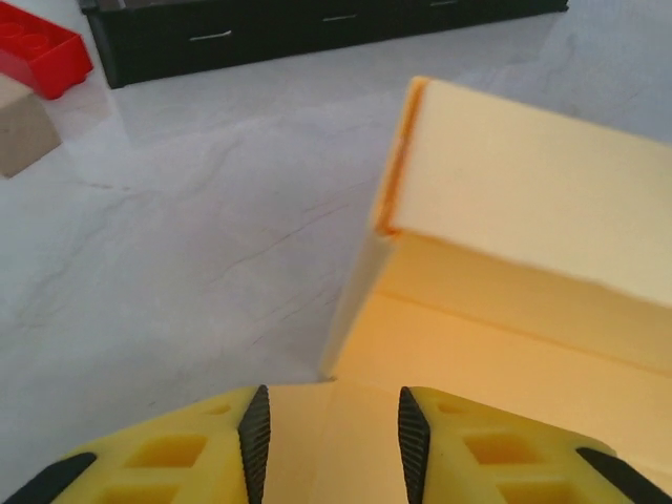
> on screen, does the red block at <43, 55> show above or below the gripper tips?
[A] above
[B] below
A
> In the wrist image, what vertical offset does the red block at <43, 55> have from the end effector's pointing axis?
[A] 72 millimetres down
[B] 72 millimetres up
B
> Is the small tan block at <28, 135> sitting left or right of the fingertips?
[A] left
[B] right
A
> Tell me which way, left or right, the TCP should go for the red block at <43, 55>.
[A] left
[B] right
A
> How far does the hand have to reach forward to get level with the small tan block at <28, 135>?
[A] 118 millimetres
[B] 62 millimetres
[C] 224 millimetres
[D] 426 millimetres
A
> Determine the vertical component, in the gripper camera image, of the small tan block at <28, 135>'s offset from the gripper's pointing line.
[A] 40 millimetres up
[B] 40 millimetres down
A
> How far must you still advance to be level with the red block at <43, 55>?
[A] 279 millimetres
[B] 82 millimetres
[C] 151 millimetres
C
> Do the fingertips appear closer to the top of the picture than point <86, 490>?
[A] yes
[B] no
A
